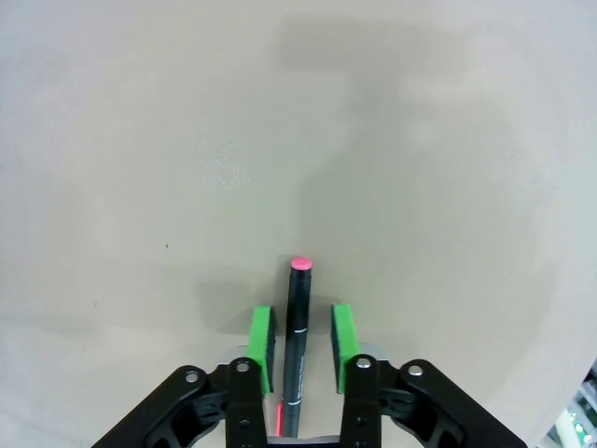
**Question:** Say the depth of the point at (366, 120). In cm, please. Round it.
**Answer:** 13 cm

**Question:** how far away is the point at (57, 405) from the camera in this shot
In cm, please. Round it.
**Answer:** 20 cm

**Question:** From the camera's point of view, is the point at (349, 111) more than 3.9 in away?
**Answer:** Yes

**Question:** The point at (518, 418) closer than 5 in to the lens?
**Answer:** No

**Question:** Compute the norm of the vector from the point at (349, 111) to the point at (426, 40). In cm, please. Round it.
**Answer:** 5 cm

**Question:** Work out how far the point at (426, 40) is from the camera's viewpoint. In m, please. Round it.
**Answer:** 0.12 m

